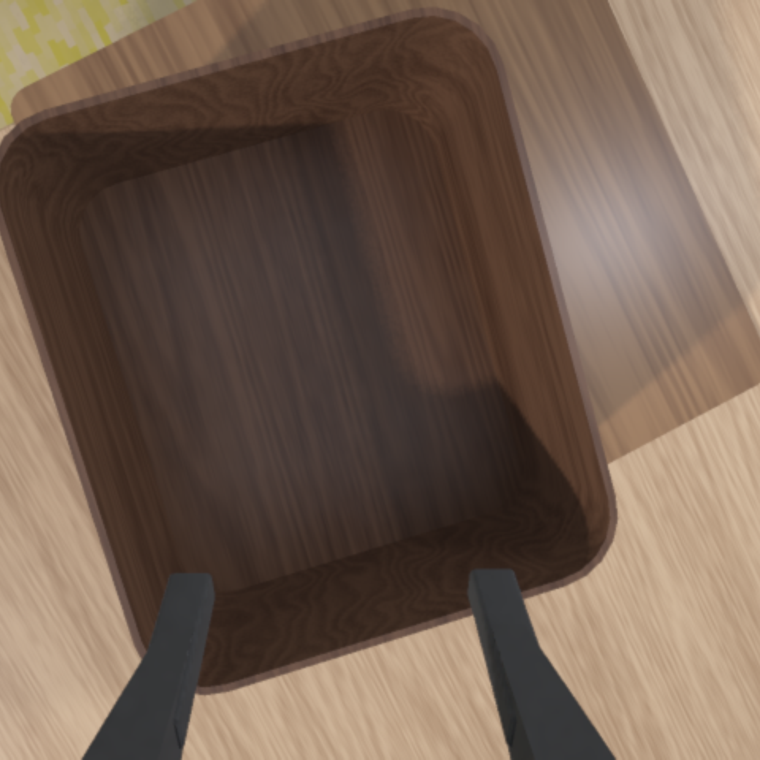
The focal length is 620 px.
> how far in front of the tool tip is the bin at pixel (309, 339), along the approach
Roughly 6.8 inches.
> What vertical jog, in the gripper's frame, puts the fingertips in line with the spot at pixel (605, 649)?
Down 6.8 inches.
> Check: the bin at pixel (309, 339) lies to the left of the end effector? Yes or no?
Yes.
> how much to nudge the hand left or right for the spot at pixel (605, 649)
Right 5.5 inches.
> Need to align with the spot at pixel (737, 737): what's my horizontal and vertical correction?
Right 8.3 inches and down 8.6 inches.
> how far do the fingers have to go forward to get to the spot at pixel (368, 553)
Roughly 5.0 inches.
